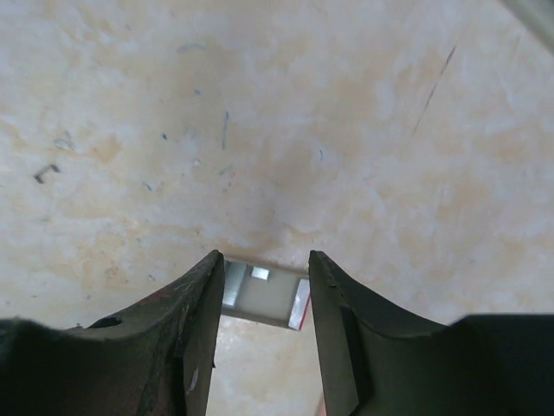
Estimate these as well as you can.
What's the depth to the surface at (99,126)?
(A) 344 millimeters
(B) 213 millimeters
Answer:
B
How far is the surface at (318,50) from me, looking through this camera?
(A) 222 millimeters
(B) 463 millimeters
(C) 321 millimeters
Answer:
A
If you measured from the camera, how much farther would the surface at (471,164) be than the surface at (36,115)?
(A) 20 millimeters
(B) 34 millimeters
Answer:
B
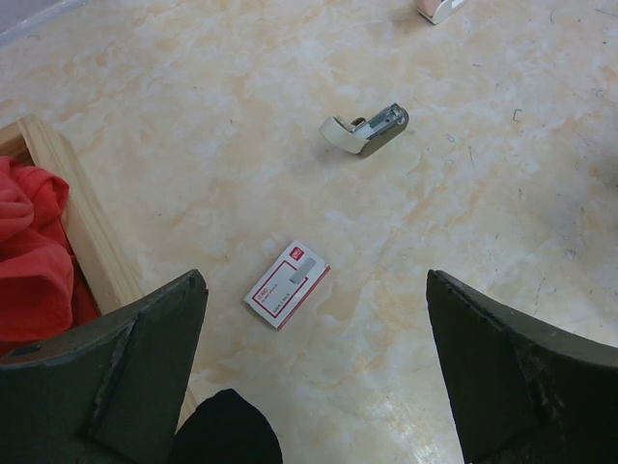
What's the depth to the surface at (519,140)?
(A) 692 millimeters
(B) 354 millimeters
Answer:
B
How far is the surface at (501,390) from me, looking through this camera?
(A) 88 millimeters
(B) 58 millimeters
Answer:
A
